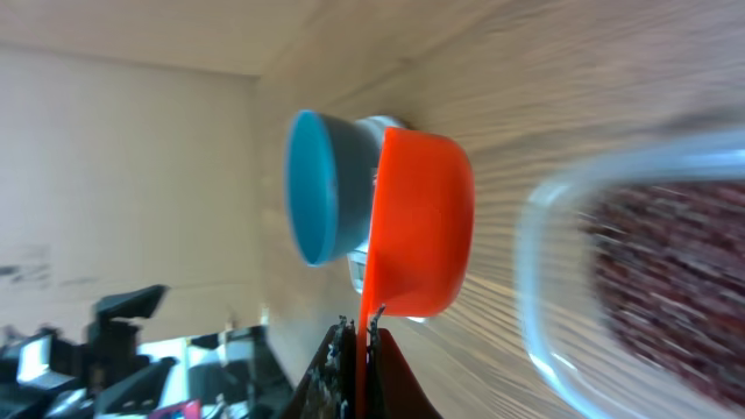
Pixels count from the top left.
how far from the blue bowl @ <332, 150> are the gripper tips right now 26.1 centimetres.
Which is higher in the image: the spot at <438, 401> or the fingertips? The fingertips.
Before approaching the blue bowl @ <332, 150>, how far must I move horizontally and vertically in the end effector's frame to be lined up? Left: 3.5 centimetres; down: 2.3 centimetres.
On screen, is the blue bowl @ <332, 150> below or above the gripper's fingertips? Above.
